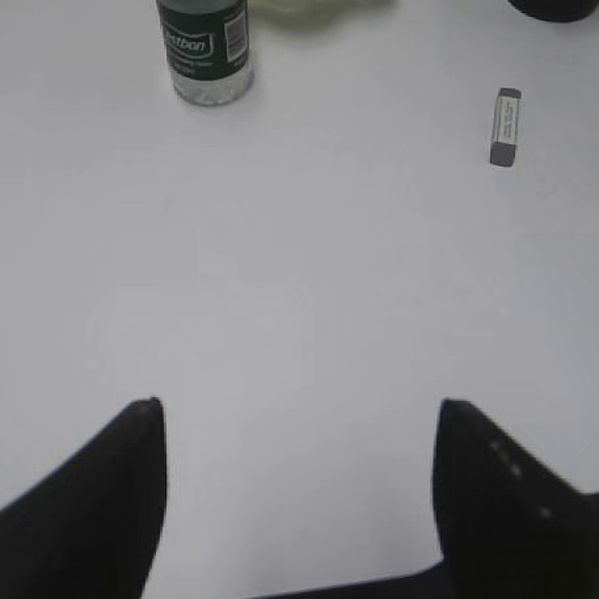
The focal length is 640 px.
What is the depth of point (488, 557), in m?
0.093
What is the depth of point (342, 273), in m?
0.390
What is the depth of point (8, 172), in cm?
42.9
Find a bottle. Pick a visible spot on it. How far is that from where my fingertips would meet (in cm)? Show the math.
Where the fingertips would meet: pixel (299, 464), depth ≈ 12.0 cm
Bottle: pixel (201, 13), depth ≈ 39.8 cm
Forward = object depth − fingertip depth = 39.8 − 12.0 = 27.8 cm
Right of the fingertips ≈ -5.4 cm
Down from the fingertips ≈ -19.5 cm
Total distance = √(forward² + right² + down²) = √(27.8² + (-5.4)² + (-19.5)²) = 34.4 cm
